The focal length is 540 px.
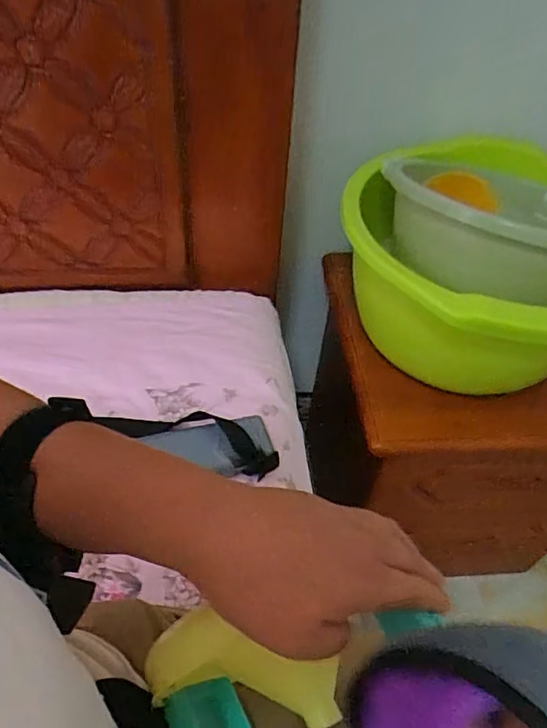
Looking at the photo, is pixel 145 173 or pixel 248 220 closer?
pixel 145 173

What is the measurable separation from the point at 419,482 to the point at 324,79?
594 mm

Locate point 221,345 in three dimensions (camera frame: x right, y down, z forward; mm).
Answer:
(-70, -20, 741)

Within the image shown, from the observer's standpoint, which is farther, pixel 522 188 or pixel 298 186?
pixel 298 186

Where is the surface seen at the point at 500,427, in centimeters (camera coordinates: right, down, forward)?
(31.1, 9.2, 75.5)

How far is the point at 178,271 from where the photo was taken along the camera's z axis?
0.831m

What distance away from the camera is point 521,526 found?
89.1cm

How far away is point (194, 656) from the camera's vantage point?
0.979ft

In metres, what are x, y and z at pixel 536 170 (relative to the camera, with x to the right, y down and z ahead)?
(0.355, -0.253, 0.807)

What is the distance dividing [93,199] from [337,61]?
1.217 ft

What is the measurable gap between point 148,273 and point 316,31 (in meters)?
0.366

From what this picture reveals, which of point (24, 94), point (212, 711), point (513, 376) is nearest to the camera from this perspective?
point (212, 711)

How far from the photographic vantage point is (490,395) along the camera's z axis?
30.32 inches

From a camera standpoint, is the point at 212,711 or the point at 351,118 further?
the point at 351,118

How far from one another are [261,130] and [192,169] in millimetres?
105

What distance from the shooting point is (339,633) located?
0.237 metres

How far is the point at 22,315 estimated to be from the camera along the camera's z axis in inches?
30.31

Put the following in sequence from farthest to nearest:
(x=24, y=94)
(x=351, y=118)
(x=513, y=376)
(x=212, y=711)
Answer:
(x=351, y=118)
(x=513, y=376)
(x=24, y=94)
(x=212, y=711)

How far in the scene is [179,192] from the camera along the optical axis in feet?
2.334

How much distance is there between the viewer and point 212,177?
0.689 m

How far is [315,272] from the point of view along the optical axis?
50.05 inches

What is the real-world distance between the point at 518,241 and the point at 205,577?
55.0cm

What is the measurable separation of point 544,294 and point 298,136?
0.496m
